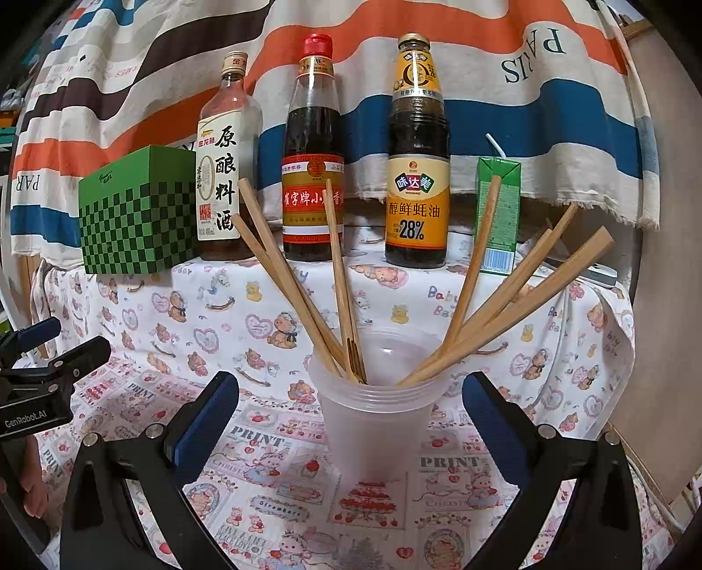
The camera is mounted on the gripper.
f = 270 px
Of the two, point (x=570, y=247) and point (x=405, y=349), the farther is point (x=570, y=247).
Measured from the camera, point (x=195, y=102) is 26.3 cm away.
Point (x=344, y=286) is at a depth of 19.3 cm.
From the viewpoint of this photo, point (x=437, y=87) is 18.3 cm away.
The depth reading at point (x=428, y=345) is 22.8 cm.
